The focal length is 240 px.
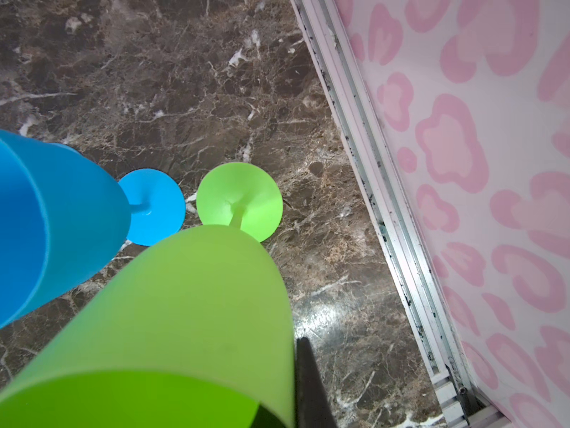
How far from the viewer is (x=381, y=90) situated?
0.960 feet

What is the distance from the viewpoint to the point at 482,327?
0.290 meters

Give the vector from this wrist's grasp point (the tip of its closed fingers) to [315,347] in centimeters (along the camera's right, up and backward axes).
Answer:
(3.4, -9.6, -18.6)

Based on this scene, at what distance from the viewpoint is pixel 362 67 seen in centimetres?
31.0

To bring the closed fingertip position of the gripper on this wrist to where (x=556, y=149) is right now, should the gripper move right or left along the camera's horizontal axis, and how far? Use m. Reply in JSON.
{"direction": "right", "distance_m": 0.177}

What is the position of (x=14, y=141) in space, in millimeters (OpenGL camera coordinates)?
(-104, 26, -96)

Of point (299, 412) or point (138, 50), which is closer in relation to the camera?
point (299, 412)

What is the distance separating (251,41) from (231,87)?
5.0cm

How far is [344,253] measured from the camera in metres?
0.274

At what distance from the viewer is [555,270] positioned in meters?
0.182

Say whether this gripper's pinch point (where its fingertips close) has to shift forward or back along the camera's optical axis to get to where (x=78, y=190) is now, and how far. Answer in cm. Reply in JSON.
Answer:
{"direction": "forward", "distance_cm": 1.9}

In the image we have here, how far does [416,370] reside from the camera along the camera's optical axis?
29.0cm

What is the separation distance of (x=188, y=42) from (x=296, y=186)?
0.584 feet

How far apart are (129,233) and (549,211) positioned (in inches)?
14.47

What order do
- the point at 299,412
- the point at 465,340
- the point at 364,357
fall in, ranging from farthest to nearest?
the point at 465,340 > the point at 364,357 > the point at 299,412

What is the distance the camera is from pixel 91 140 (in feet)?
0.818

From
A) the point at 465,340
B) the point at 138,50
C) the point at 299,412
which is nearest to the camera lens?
the point at 299,412

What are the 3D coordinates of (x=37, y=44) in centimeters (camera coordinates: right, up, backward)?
(-24.1, 15.5, -24.1)

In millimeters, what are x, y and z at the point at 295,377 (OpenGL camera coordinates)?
(3, -46, -72)

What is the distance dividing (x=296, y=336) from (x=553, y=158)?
0.266 meters

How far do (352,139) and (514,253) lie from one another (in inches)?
7.18

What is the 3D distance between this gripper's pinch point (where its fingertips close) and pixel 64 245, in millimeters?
101

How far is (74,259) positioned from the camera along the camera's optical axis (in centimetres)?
10.9

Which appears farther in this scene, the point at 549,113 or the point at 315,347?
the point at 315,347

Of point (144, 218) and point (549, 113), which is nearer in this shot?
point (549, 113)

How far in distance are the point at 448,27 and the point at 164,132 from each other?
27.0 cm

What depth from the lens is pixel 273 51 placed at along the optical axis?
255 millimetres
